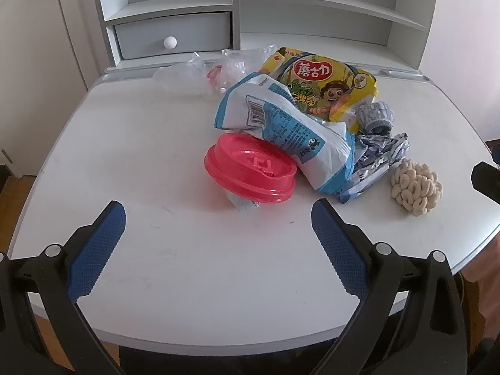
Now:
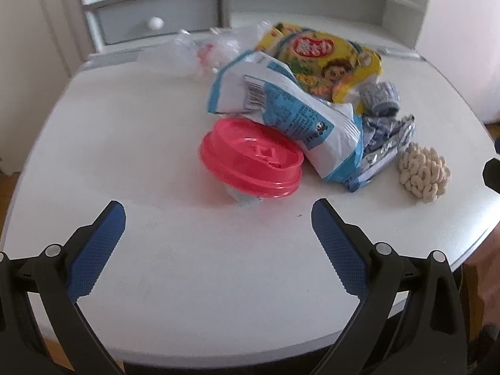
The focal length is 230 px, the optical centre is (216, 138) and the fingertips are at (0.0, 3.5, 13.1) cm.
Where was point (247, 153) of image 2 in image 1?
[245, 164]
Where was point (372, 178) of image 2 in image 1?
[363, 191]
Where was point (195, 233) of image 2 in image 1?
[196, 233]
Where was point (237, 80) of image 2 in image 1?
[241, 99]
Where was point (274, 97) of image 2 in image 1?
[272, 115]
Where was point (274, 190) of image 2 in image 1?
[269, 196]
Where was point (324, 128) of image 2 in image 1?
[316, 144]
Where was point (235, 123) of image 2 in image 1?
[237, 138]
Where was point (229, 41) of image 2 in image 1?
[237, 63]
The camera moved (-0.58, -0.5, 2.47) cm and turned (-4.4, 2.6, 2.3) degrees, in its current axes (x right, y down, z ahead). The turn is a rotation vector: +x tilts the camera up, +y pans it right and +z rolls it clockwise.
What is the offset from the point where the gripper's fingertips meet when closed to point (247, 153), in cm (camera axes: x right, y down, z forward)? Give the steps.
Same point in image 1: (245, 164)
Lens distortion: too large to triangulate
Depth ≈ 15.1 cm
Right of the camera = (x - centre x) · depth / focal length = (247 - 216) · 15.1 / 230 = 2.0 cm
Down from the camera = (y - centre y) · depth / focal length = (153 - 138) · 15.1 / 230 = 1.0 cm
From the fingertips = (right, down, depth) - fingertips = (2.0, 1.0, 15.1) - (0.0, 3.5, 13.1) = (2.0, -2.5, 2.0) cm
Is that point where the fingertips would close? no
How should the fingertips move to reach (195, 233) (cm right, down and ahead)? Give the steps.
Same point in image 1: (196, 233)
Lens distortion: small
With the camera's turn undone = (196, 233) rotated by (4.4, -2.6, -2.3) degrees = (190, 214)
Shift in y = 214 - 233 = -19 px
Pixels from centre = 214 - 138 = 76 px
Depth = (focal length · move down - pixels from centre · move ahead) / shift = (230 · (-0.5) - 76 · 2.47) / (-19) = (-115 - 187.72) / (-19) = -302.72 / (-19) = 15.9 cm
Right of the camera ≈ -1.5 cm
Down from the camera ≈ 7.0 cm
From the fingertips = (right, down, depth) - fingertips = (-1.5, 7.0, 15.9) - (0.0, 3.5, 13.1) = (-1.5, 3.5, 2.8) cm
Is that point where the fingertips would close? no
